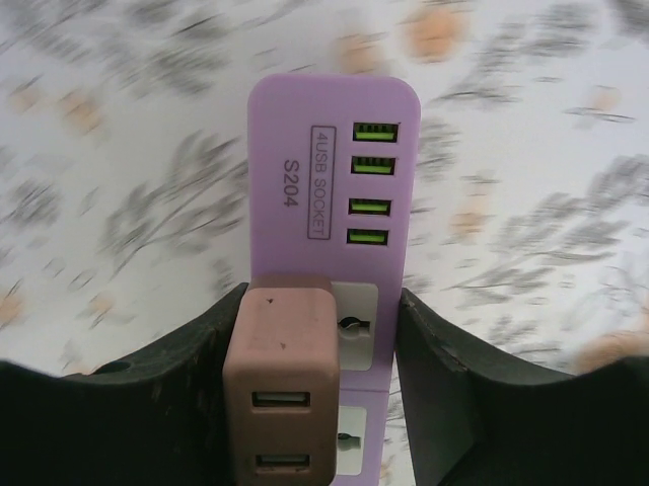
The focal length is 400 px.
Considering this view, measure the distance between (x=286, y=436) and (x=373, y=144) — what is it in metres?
0.079

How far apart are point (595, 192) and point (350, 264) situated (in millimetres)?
106

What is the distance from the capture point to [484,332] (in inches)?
6.82

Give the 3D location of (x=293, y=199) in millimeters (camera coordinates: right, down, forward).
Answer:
(-8, -13, 117)

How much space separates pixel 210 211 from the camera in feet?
0.502

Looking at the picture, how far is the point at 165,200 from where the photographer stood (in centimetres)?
15.1

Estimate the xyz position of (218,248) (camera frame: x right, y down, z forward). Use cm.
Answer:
(-4.1, 0.2, 15.8)

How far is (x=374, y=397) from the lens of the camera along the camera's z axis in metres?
0.143

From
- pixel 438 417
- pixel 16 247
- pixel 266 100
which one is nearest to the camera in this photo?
pixel 438 417

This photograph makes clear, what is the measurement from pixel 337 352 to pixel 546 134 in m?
0.117

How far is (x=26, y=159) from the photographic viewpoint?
0.476ft

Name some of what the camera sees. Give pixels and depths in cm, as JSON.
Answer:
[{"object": "socket", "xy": [293, 153], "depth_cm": 11.3}, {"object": "cloth", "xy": [526, 122], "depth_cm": 14.5}, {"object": "plug", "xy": [282, 396], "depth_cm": 8.8}]

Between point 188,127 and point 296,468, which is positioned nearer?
point 296,468

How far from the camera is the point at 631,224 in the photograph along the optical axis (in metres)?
0.158

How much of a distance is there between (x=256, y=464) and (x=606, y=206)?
0.158 meters

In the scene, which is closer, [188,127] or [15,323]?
[188,127]

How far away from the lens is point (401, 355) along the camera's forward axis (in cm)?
13.0

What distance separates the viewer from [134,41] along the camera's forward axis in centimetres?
13.3
